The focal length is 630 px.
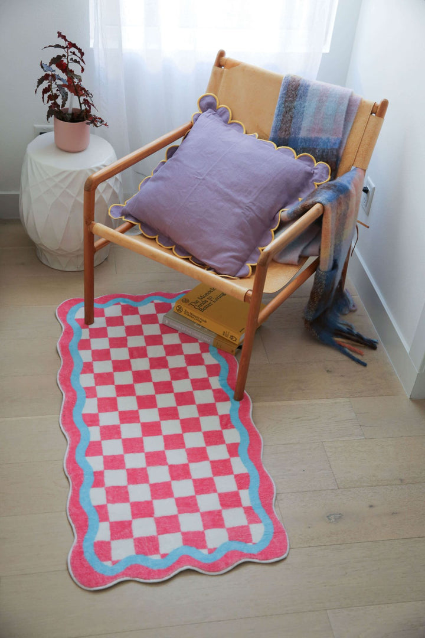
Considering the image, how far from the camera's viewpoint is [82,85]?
7.24ft

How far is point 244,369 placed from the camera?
174cm

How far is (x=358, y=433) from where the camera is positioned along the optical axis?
5.77ft

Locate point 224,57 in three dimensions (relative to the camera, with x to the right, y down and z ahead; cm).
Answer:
(4, -85, 204)

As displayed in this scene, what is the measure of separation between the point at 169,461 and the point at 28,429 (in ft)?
1.27

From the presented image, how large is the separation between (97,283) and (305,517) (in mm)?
1081

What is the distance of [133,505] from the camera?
1516mm

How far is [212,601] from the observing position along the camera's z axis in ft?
4.46

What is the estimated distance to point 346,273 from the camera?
229cm

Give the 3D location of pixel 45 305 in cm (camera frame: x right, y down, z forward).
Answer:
(-55, -4, 206)

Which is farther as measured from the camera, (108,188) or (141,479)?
(108,188)

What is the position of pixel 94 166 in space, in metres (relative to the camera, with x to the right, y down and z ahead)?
(-0.38, -0.49, 2.01)

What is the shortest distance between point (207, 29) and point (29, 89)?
652mm

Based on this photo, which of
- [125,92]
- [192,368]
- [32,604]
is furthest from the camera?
[125,92]

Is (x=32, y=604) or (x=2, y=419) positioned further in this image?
(x=2, y=419)

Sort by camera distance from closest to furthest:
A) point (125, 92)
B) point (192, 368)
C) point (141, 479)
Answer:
point (141, 479), point (192, 368), point (125, 92)

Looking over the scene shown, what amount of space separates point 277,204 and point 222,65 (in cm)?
53

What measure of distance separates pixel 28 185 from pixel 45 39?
51cm

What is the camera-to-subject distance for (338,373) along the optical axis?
1.94 m

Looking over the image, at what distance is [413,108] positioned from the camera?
1866 mm

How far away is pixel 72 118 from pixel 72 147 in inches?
3.7

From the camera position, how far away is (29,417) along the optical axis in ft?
5.57
